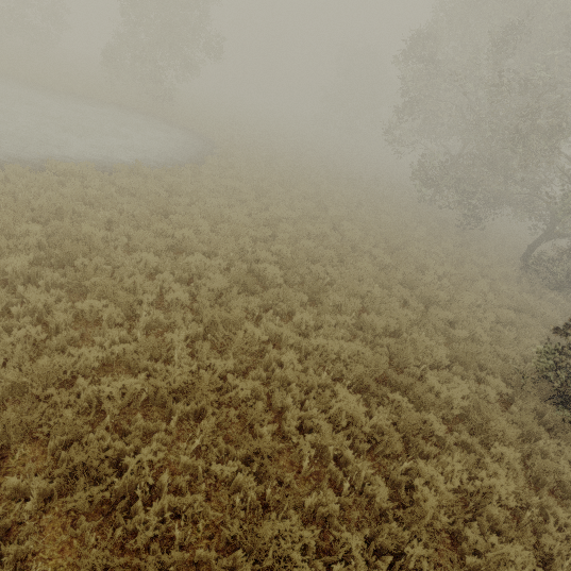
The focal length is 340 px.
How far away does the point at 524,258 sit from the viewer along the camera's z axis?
19809 mm

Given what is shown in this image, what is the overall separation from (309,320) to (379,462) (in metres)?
3.31

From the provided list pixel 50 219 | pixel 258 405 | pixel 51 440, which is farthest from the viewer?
pixel 50 219

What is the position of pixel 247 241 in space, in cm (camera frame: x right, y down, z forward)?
(-122, -140, 1073)

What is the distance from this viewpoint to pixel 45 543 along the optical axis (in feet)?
12.2

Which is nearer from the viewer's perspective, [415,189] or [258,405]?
[258,405]

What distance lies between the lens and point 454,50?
22998 millimetres

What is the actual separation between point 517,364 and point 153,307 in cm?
998

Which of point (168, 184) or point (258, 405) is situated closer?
point (258, 405)

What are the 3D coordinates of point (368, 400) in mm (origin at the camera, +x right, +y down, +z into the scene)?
(1569, 2170, 6575)

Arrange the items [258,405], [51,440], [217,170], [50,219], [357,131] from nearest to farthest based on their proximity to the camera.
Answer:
[51,440] → [258,405] → [50,219] → [217,170] → [357,131]

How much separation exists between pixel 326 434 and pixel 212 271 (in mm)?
5014

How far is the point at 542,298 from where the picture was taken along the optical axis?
16557 mm

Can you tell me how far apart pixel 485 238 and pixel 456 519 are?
22626 millimetres

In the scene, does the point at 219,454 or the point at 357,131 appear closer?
the point at 219,454

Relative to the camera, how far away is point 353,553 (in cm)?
441

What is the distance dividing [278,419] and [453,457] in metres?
3.25

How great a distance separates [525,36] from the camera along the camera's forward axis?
63.5 feet

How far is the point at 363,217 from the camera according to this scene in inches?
722

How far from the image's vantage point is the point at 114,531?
13.1ft

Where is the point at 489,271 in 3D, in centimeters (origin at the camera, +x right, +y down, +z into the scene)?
(953, -67, 1619)

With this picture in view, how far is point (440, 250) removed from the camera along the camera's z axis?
1712cm
